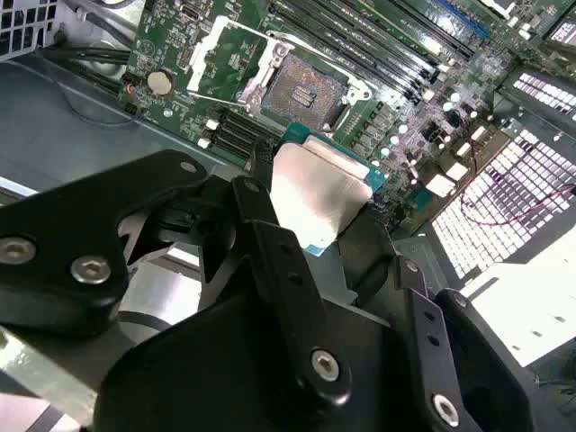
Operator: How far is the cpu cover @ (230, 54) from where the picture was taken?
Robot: 294mm
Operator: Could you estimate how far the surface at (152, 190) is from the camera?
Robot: 87mm
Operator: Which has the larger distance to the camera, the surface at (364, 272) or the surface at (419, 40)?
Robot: the surface at (419, 40)
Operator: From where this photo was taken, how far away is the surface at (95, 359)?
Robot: 58mm
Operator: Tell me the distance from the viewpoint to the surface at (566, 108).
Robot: 249mm
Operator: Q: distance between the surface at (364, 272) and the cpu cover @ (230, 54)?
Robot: 236mm
